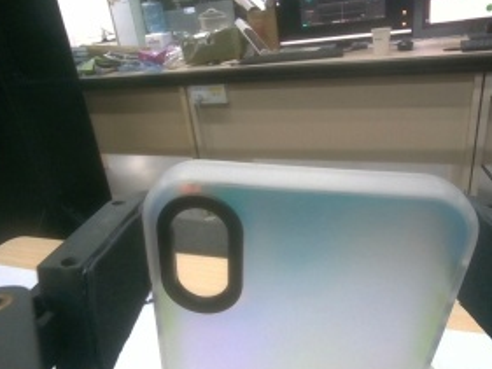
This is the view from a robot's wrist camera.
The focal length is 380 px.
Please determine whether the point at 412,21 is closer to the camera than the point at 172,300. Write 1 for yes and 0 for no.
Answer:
0
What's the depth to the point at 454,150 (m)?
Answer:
about 1.5 metres
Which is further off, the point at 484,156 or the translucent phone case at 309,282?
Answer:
the point at 484,156
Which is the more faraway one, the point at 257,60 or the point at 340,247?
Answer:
the point at 257,60
